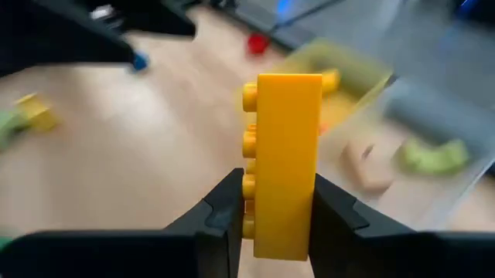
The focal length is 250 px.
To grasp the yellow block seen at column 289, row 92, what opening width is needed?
18 mm.
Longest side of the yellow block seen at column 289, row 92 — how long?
61 mm.
